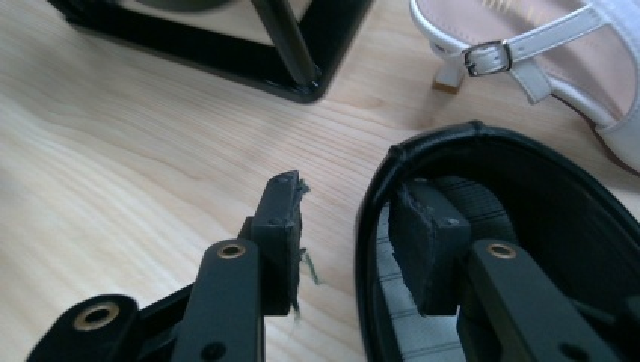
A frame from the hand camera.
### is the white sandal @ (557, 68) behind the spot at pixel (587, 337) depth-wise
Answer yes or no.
yes

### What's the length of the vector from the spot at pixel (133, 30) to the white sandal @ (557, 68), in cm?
~29.2 cm

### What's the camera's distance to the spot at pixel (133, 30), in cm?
~26.5 cm

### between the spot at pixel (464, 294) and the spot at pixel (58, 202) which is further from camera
the spot at pixel (58, 202)

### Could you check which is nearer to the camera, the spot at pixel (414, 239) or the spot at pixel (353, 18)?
the spot at pixel (414, 239)

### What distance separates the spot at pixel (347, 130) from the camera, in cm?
~20.3 cm

